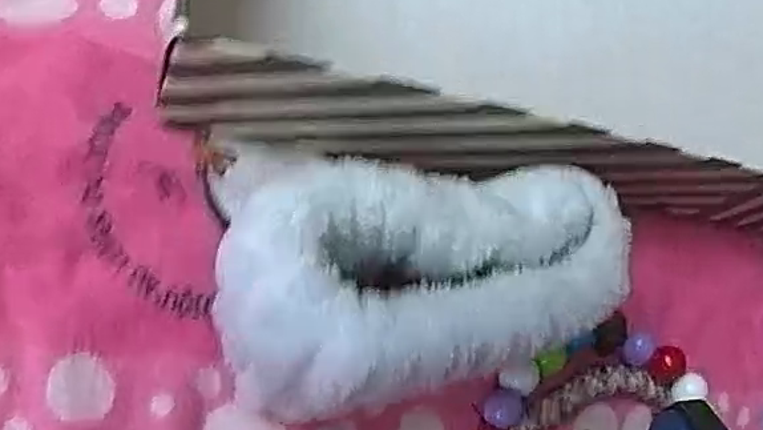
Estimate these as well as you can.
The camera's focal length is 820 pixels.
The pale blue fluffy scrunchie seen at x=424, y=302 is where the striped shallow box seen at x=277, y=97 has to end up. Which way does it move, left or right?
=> Right
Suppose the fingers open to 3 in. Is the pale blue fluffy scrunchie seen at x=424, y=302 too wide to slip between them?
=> No
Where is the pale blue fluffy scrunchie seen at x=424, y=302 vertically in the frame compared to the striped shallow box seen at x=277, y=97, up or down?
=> Down
